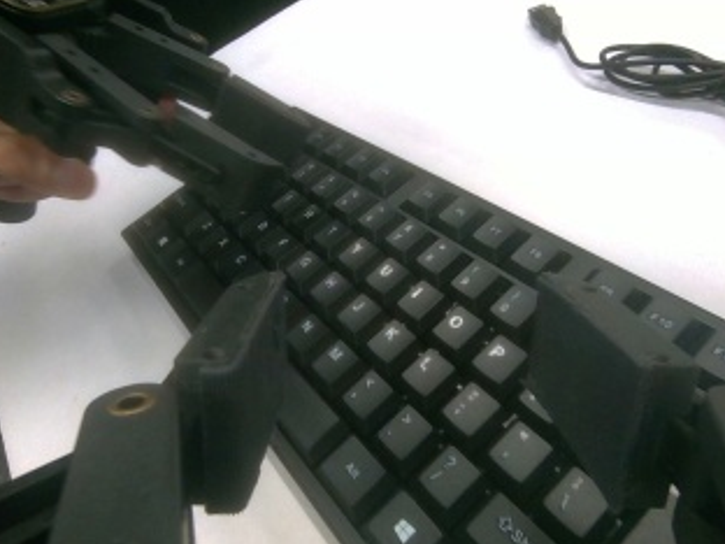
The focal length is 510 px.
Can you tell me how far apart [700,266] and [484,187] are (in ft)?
0.323

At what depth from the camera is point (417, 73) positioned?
1.099 feet

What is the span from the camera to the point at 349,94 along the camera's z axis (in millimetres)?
342

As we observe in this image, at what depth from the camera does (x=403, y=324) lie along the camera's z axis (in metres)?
0.188

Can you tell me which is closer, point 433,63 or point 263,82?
point 433,63

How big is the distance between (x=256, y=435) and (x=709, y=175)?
0.734ft

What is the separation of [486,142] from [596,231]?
0.083 m

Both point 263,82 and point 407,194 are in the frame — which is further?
point 263,82

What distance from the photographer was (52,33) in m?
0.180

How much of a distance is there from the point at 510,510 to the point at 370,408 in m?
0.052

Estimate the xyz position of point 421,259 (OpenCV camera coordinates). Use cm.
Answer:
(2.3, -0.5, 19.8)

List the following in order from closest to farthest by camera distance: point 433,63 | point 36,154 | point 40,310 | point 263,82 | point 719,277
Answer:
point 719,277 → point 36,154 → point 40,310 → point 433,63 → point 263,82

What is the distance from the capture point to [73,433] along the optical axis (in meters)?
0.219

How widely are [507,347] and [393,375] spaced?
0.039 metres

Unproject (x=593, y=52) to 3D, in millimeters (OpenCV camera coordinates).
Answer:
(136, -130, 296)

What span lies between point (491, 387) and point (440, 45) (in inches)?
10.75

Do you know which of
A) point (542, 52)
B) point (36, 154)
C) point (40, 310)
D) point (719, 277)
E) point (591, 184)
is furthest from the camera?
point (542, 52)

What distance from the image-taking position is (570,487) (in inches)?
5.24

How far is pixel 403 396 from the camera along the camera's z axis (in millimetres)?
169

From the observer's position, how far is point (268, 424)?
3.31 inches

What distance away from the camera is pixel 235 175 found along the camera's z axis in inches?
7.14

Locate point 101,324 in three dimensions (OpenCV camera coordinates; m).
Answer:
(-0.135, 0.027, 0.260)

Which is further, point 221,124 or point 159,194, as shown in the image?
point 159,194
